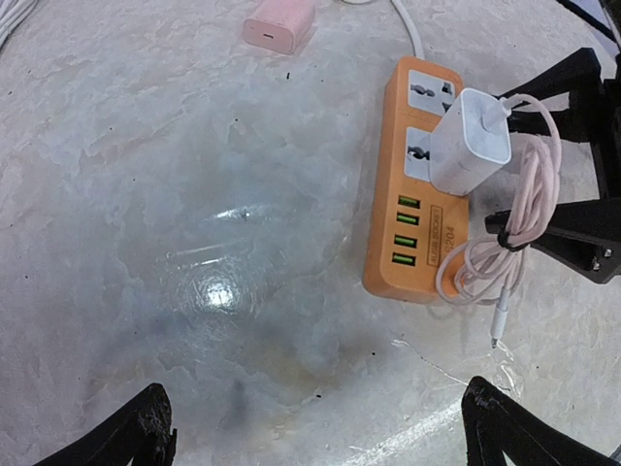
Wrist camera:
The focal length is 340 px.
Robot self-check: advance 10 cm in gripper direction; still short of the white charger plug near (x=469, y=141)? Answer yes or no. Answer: no
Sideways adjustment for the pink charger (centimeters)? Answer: 2.3 cm to the left to line up with the pink charger.
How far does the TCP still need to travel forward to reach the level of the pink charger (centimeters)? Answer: The pink charger: 19.2 cm.
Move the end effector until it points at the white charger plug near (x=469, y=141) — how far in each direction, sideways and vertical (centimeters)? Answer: 7.1 cm to the right and 6.2 cm up.
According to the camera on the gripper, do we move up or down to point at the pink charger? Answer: Up from the camera's view.
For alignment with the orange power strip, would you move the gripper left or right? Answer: Going by the photo, right.
